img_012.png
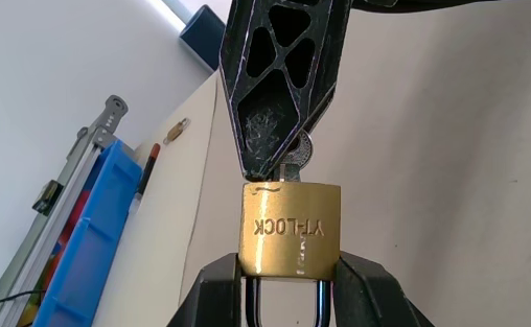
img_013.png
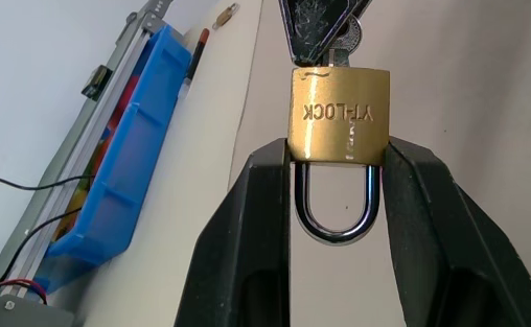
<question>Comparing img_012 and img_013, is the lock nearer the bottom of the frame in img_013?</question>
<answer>no</answer>
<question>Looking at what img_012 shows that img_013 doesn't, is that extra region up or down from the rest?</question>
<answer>up</answer>
